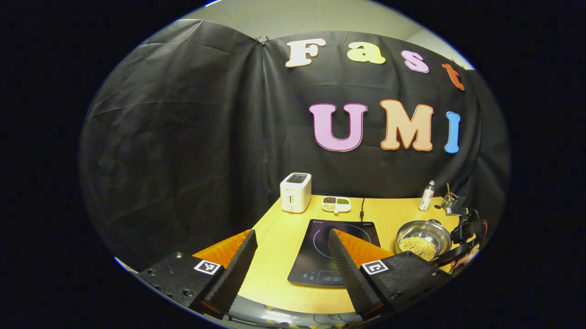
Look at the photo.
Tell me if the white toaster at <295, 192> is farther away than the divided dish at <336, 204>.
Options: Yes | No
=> No
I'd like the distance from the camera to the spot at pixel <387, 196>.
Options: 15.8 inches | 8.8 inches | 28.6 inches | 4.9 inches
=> 28.6 inches
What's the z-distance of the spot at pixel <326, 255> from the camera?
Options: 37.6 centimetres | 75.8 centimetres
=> 37.6 centimetres
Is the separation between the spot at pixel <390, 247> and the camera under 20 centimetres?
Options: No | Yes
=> No
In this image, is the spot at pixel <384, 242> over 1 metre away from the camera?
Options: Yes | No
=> No
